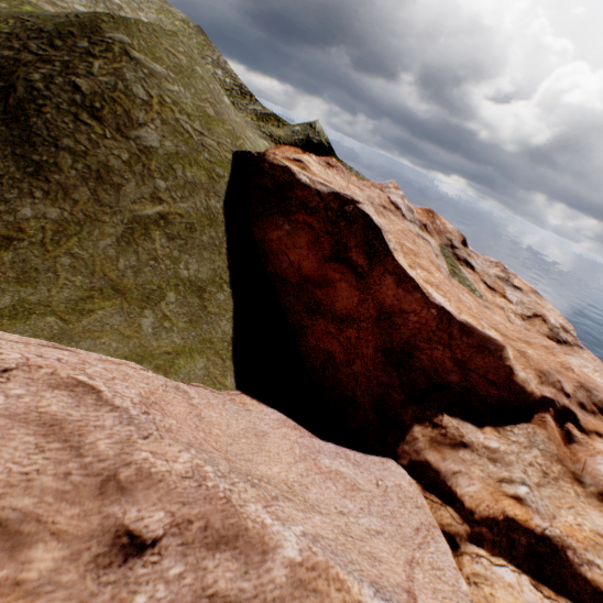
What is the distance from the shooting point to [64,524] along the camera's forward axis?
900 centimetres

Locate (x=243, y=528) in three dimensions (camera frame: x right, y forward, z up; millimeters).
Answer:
(-1615, 9702, -6428)

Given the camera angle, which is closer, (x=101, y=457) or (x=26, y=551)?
(x=26, y=551)

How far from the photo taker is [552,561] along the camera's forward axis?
1485 centimetres

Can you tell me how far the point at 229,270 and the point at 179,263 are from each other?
2842mm

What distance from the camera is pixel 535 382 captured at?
22152 millimetres

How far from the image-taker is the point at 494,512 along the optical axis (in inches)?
632

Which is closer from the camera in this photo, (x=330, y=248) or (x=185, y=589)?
(x=185, y=589)

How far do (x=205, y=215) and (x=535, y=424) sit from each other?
2390 cm

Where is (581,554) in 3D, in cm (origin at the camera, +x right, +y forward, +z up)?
(1285, 1485, -1159)

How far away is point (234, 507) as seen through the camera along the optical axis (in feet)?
33.4

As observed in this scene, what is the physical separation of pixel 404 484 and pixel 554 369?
1592cm

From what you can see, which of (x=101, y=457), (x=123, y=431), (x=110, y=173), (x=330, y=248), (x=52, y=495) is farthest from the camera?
(x=330, y=248)

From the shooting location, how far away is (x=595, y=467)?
20256mm

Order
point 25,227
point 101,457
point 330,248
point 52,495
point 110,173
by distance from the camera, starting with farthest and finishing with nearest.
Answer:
point 330,248 → point 110,173 → point 25,227 → point 101,457 → point 52,495

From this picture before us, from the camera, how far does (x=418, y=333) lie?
20168mm

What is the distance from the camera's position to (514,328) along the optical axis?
28.4 metres

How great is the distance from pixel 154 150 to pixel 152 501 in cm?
1758

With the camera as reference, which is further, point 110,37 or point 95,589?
point 110,37

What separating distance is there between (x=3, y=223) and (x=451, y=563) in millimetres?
23030

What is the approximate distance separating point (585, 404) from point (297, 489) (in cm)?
2252

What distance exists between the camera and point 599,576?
14.2m

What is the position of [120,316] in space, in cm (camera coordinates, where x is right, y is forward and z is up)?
(-799, 1608, -71)
